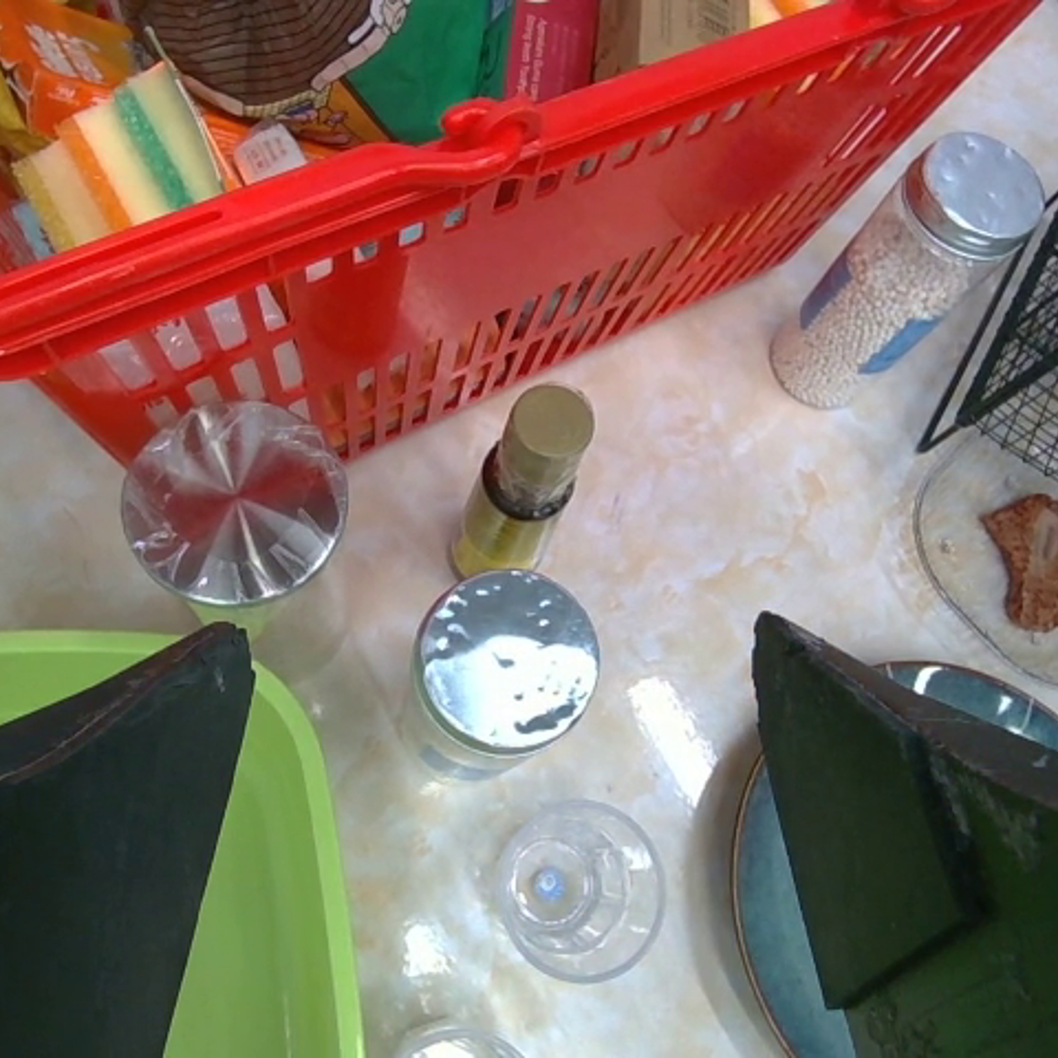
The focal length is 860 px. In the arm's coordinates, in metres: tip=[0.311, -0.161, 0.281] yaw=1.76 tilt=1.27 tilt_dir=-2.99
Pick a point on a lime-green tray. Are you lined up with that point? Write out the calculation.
Lime-green tray: pixel (272, 979)
Spot straight below the gripper: (443, 760)
Offset right in the image ≈ -0.061 m
Offset up in the image ≈ -0.074 m
Image right, in the arm's axes = (cos(yaw), sin(yaw)) = (cos(1.76), sin(1.76)) = (-0.188, 0.982)
Image up, in the arm's axes = (-sin(yaw), cos(yaw)) = (-0.982, -0.188)
Move = offset right × image right + offset up × image up = -0.061 × (-0.188, 0.982) + (-0.074) × (-0.982, -0.188) = (0.084, -0.046) m
New position = tip + move = (0.311, -0.161) + (0.084, -0.046) = (0.395, -0.207) m
Length of the move = √(0.084² + (-0.046)²) = 0.096 m
Lined up (within 0.02 m)? 0.096 ≥ 0.02, so no
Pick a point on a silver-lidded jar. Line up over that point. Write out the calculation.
Silver-lidded jar: pixel (508, 644)
Spot straight below the gripper: (443, 760)
Offset right in the image ≈ 0.017 m
Offset up in the image ≈ 0.030 m
Image right, in the arm's axes = (cos(yaw), sin(yaw)) = (cos(1.76), sin(1.76)) = (-0.188, 0.982)
Image up, in the arm's axes = (-sin(yaw), cos(yaw)) = (-0.982, -0.188)
Move = offset right × image right + offset up × image up = 0.017 × (-0.188, 0.982) + 0.030 × (-0.982, -0.188) = (-0.033, 0.011) m
New position = tip + move = (0.311, -0.161) + (-0.033, 0.011) = (0.278, -0.150) m
Length of the move = √((-0.033)² + 0.011²) = 0.035 m
Already lined up (within 0.02 m)? 0.035 ≥ 0.02, so no
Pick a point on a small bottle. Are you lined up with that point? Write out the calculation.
Small bottle: pixel (521, 494)
Spot straight below the gripper: (443, 760)
Offset right in the image ≈ 0.025 m
Offset up in the image ≈ 0.095 m
Image right, in the arm's axes = (cos(yaw), sin(yaw)) = (cos(1.76), sin(1.76)) = (-0.188, 0.982)
Image up, in the arm's axes = (-sin(yaw), cos(yaw)) = (-0.982, -0.188)
Move = offset right × image right + offset up × image up = 0.025 × (-0.188, 0.982) + 0.095 × (-0.982, -0.188) = (-0.098, 0.007) m
New position = tip + move = (0.311, -0.161) + (-0.098, 0.007) = (0.213, -0.154) m
Length of the move = √((-0.098)² + 0.007²) = 0.098 m
Lined up (within 0.02 m)? 0.098 ≥ 0.02, so no
